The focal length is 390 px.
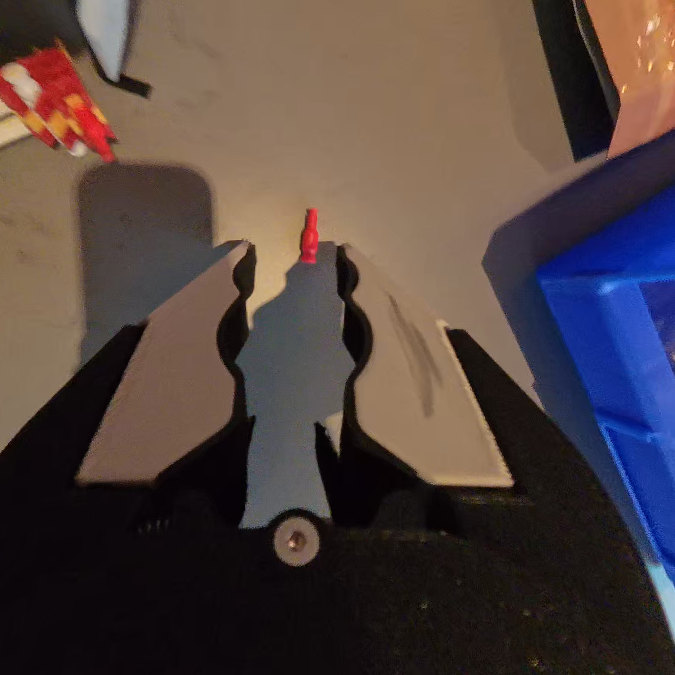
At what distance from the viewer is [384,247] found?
0.551ft

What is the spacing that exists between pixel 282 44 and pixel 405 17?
54 mm

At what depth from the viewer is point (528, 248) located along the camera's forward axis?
0.19m

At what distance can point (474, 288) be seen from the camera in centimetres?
18.4

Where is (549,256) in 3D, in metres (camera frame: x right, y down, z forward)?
(0.098, -0.040, 0.192)

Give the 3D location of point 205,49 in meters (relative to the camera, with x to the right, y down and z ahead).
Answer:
(-0.050, -0.110, 0.132)

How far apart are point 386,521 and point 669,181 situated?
235 mm

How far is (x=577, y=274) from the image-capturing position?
15.7 centimetres

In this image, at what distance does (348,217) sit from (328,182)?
0.054 feet

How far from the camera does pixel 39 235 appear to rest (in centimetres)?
12.9

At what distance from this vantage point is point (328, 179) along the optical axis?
0.16 m

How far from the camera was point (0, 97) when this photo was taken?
10.4 cm

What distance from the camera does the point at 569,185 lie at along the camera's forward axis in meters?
0.19

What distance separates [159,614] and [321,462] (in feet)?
0.44

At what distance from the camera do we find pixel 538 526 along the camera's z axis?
0.06m

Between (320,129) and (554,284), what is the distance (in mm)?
108

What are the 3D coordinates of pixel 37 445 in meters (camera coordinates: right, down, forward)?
(-0.051, 0.018, 0.065)

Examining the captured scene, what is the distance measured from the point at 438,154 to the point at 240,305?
0.393ft
